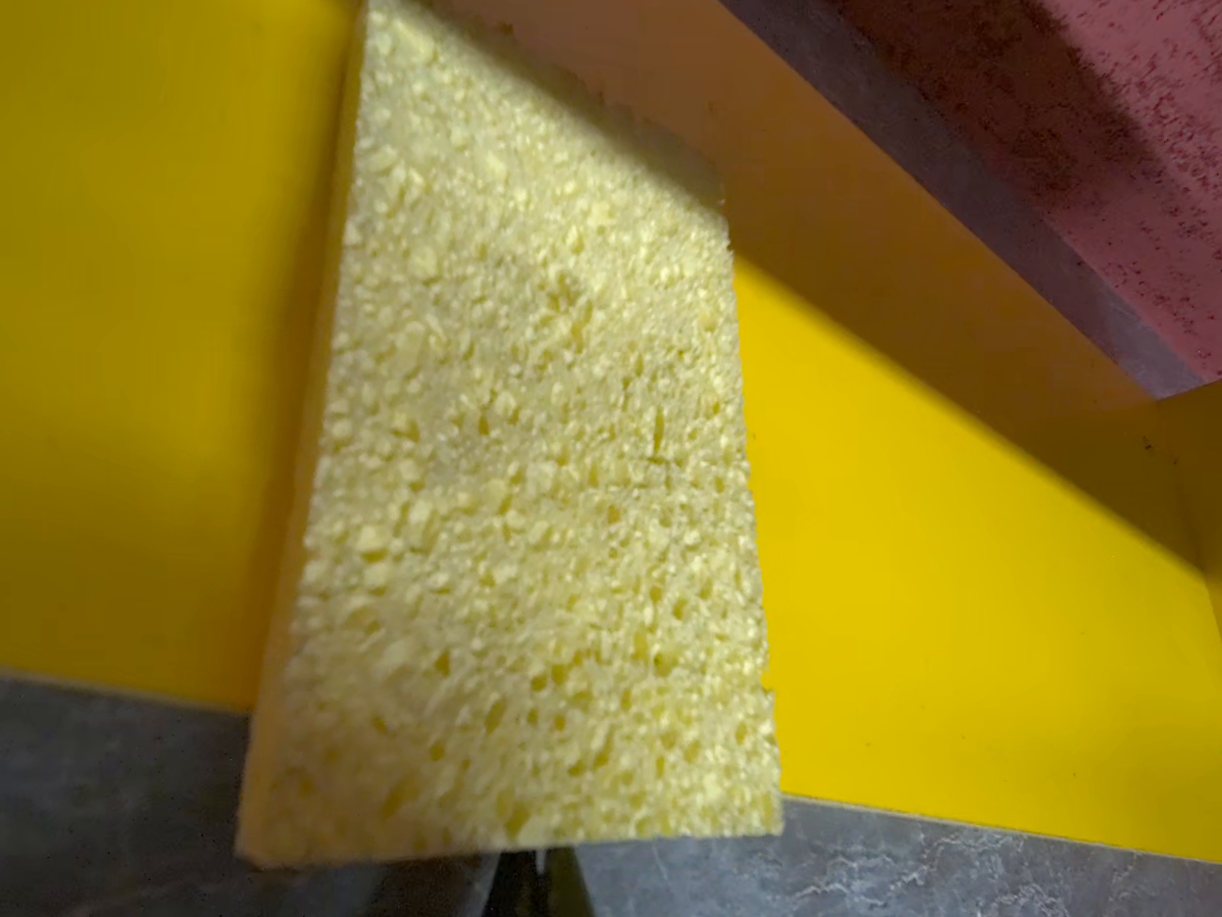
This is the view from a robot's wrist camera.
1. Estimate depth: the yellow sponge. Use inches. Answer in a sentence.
I'd say 3.6 in.
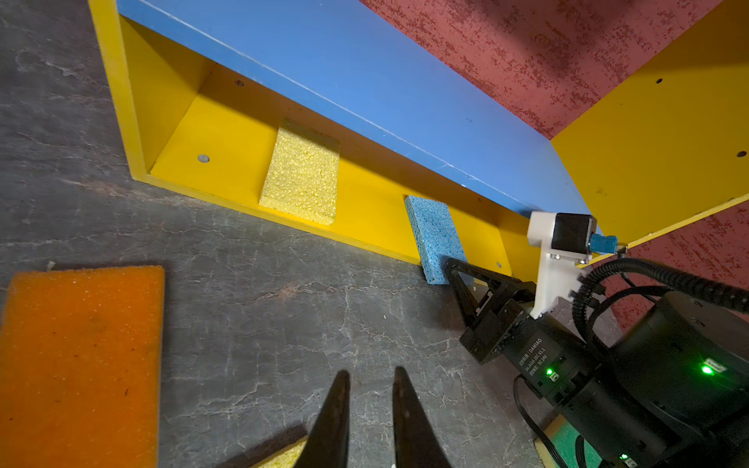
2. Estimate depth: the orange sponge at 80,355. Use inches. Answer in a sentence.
I'd say 5.9 in.
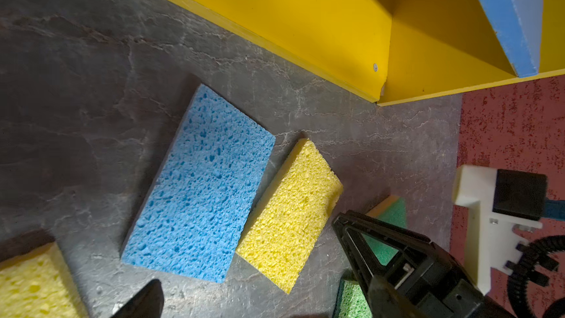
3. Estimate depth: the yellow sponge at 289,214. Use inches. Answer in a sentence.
I'd say 8.2 in.
